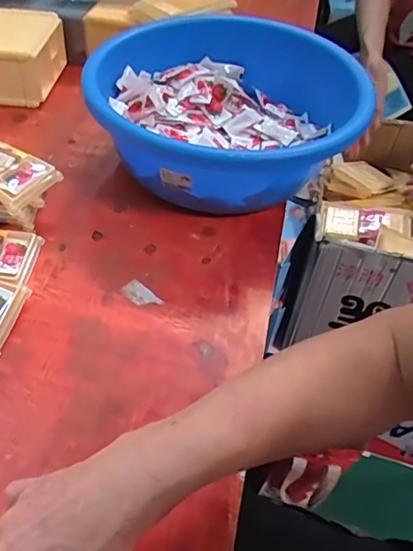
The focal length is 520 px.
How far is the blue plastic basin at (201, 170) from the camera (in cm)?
62.8
